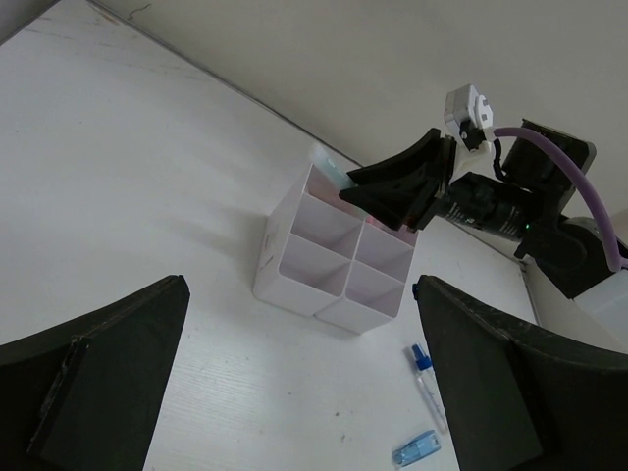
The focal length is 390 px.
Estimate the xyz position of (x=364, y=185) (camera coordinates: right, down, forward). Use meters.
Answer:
(0.053, -0.061, 0.423)

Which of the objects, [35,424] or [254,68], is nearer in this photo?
[35,424]

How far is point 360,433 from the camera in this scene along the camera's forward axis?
484 mm

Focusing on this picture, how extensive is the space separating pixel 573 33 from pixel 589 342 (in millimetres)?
645

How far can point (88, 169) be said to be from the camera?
17.74 inches

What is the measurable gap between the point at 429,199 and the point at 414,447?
1.108 feet

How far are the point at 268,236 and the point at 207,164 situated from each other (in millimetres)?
145

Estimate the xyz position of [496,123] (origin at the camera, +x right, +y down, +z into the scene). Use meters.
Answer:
(0.335, -0.220, 0.713)

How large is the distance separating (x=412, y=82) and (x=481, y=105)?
373 mm

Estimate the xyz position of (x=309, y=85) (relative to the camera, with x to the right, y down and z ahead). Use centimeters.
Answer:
(-1.3, -28.0, 69.2)

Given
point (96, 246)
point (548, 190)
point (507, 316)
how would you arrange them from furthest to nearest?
point (96, 246) > point (548, 190) > point (507, 316)

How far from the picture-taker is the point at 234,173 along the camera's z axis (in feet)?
1.910

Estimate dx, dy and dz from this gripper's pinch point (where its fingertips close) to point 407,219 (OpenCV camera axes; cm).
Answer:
(10.8, -4.1, 28.2)

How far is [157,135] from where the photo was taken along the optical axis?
53.3cm

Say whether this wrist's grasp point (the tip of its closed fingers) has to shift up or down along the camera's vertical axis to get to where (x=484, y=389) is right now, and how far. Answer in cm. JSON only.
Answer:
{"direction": "down", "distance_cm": 2.0}

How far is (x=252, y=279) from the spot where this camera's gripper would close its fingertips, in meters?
0.368

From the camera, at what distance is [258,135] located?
659 millimetres

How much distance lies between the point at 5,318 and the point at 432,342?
37.6 cm

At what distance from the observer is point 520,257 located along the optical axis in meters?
0.383

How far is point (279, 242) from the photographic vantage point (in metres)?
0.474

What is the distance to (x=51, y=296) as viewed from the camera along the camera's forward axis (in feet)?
1.197

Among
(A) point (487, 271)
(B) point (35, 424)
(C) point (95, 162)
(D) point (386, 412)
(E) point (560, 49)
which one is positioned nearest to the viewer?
(B) point (35, 424)

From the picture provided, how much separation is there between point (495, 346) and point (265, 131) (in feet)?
2.100

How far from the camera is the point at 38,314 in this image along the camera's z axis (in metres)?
0.352

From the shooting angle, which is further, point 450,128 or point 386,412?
point 386,412

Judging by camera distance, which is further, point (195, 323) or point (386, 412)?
point (386, 412)

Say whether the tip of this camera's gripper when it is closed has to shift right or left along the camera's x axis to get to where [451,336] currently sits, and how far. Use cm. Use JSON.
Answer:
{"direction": "right", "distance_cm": 4.6}
